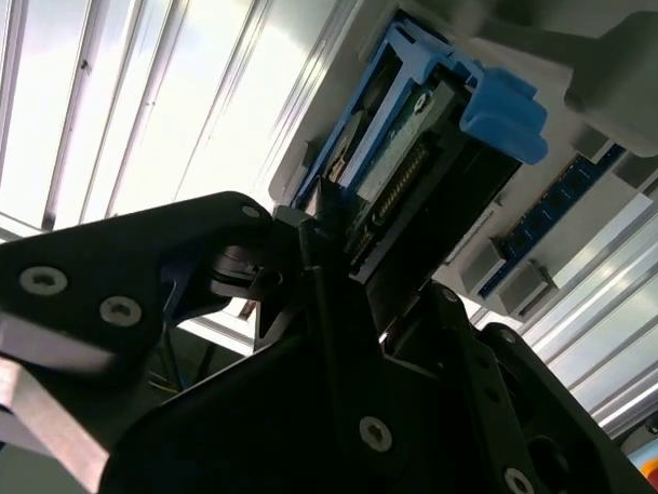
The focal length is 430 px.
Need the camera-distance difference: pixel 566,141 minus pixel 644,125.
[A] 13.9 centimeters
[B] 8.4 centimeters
A

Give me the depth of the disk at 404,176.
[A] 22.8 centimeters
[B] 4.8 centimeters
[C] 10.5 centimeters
C

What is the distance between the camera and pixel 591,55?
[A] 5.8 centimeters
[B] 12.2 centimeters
B

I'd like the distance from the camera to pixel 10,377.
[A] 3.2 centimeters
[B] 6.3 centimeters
B

